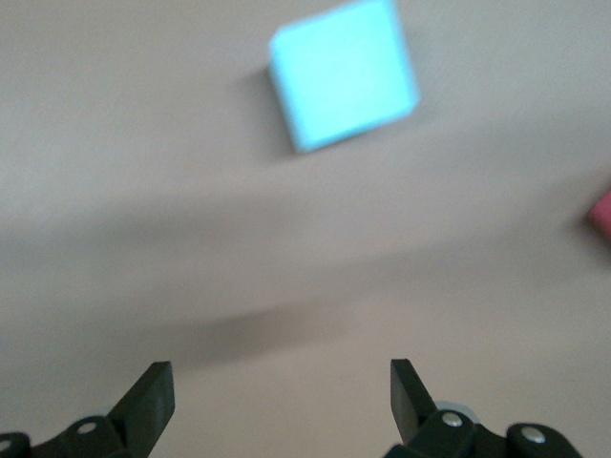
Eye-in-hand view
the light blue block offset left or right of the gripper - 0.028 m right
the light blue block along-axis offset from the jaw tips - 0.042 m
